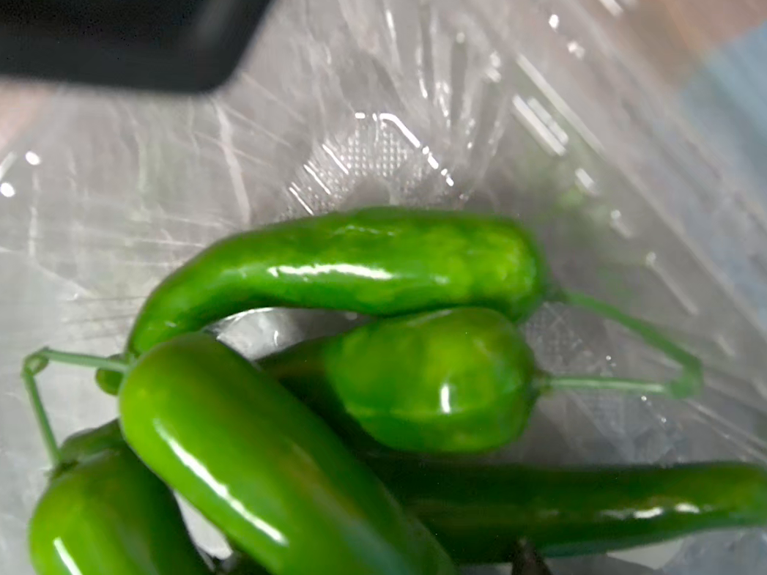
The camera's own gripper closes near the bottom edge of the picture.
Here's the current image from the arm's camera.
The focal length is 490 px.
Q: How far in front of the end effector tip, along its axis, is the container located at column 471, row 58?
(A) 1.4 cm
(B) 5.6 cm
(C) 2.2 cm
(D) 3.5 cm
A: (B) 5.6 cm
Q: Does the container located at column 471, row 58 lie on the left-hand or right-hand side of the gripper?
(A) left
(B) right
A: (B) right
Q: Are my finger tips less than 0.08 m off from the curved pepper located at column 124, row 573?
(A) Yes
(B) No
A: (A) Yes
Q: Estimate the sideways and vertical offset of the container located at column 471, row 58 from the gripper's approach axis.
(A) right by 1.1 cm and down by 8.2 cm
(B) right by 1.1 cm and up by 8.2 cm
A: (B) right by 1.1 cm and up by 8.2 cm
